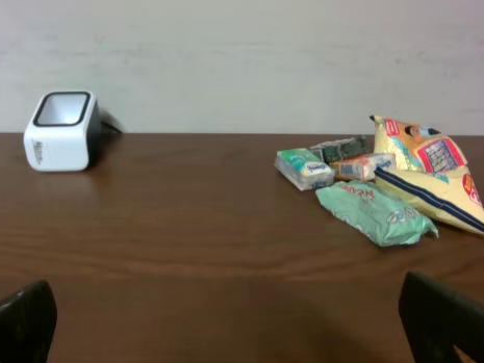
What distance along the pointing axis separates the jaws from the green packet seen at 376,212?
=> approximately 239 millimeters
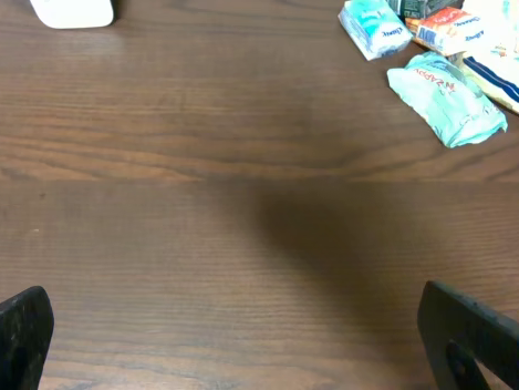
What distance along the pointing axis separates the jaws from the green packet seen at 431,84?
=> approximately 305 millimeters
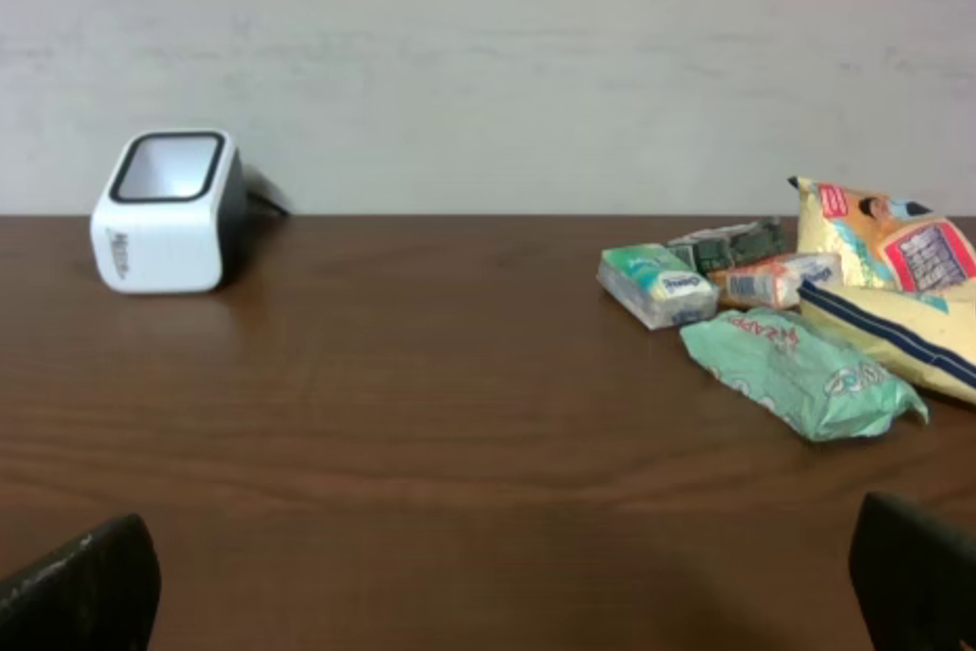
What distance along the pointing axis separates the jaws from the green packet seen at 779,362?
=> approximately 253 millimeters
